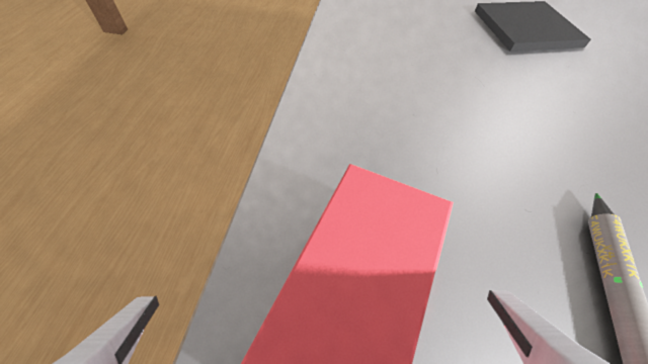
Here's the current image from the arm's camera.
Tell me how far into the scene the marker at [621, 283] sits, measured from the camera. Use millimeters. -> 144
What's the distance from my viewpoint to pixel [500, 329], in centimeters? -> 14
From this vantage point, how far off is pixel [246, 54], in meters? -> 1.72
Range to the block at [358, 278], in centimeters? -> 11
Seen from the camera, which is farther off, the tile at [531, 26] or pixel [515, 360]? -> tile at [531, 26]
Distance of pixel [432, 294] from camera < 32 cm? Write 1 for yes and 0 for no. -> 1
